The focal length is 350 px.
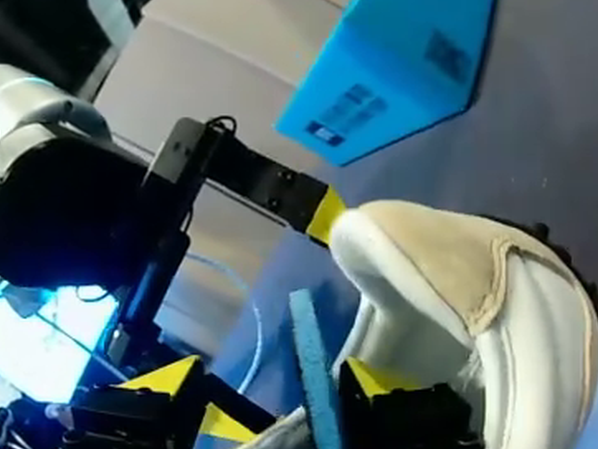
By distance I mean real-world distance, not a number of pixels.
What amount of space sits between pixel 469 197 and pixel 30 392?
2.047m

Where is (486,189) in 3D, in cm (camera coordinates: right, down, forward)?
(13.3, -2.5, 22.0)

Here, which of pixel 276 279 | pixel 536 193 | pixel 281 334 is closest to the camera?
pixel 536 193

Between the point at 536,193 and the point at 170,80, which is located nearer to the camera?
the point at 536,193

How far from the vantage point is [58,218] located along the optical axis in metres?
0.115

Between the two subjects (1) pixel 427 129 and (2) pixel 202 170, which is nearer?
(2) pixel 202 170

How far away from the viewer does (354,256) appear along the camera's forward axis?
0.089 m

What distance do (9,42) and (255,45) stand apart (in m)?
4.084

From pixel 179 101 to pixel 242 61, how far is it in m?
0.390

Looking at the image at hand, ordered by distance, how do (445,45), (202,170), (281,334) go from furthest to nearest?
(281,334), (445,45), (202,170)

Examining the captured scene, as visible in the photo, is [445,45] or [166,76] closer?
[445,45]

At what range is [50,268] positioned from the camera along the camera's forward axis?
0.119 meters

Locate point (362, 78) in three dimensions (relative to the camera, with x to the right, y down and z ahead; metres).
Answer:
(0.068, -0.152, 0.337)

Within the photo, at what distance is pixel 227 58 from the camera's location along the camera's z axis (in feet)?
5.386

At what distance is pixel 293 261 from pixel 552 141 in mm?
492

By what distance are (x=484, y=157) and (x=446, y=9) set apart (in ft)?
0.591

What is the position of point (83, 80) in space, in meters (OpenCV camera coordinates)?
(-3.515, -2.442, 4.598)

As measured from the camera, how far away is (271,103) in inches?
67.73

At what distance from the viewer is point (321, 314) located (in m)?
0.384

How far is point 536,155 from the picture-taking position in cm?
18.2

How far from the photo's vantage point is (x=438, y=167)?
30.1cm

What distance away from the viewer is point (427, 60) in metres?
0.280

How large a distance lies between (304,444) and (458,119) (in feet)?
0.998
